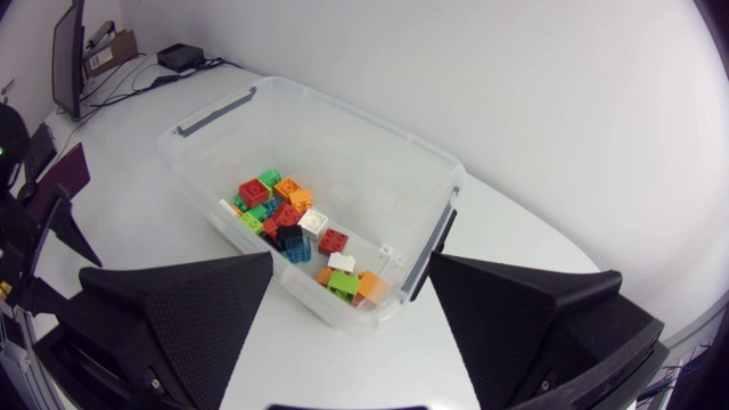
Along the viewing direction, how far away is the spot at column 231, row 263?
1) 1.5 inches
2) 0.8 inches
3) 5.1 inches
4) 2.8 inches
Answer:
4) 2.8 inches
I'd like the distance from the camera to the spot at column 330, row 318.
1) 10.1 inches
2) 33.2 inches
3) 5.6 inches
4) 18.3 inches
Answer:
3) 5.6 inches
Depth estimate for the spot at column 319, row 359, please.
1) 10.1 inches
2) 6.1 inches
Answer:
1) 10.1 inches
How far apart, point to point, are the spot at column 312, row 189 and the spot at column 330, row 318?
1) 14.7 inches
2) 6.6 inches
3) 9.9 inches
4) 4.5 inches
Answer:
3) 9.9 inches
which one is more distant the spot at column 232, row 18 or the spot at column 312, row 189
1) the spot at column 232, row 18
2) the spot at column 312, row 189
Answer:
1) the spot at column 232, row 18
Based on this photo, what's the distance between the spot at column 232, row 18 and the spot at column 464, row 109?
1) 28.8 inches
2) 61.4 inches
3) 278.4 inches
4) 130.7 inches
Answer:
1) 28.8 inches
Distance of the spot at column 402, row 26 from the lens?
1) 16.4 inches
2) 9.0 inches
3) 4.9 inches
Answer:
1) 16.4 inches
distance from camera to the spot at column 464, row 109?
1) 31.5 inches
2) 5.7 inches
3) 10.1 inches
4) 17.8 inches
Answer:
4) 17.8 inches
